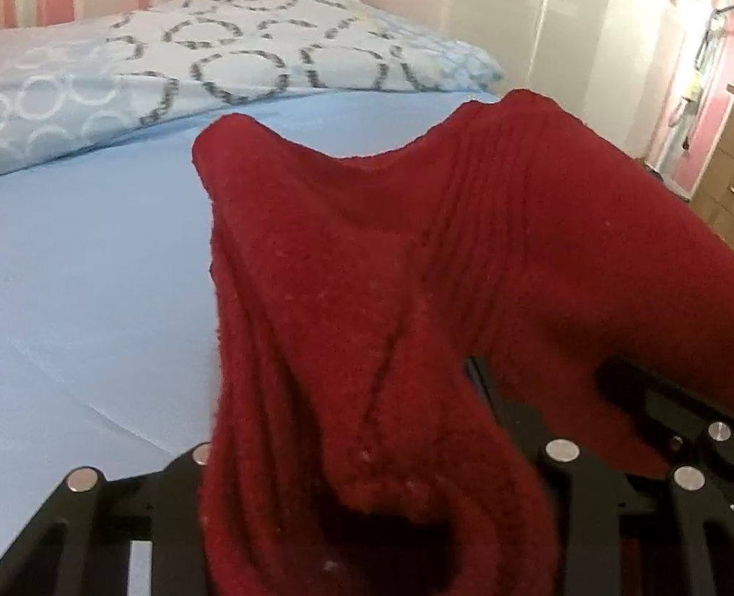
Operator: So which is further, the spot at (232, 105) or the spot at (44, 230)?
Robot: the spot at (232, 105)
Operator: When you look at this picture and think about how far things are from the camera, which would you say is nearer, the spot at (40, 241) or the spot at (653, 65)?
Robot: the spot at (40, 241)
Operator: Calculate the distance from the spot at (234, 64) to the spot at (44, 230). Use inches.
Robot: ~16.6 inches
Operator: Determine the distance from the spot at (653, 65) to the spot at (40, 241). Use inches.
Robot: ~90.8 inches
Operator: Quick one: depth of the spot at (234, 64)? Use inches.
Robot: ~25.8 inches
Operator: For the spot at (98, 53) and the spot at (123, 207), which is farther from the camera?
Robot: the spot at (98, 53)
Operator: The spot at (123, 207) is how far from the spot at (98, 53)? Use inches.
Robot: ~15.3 inches
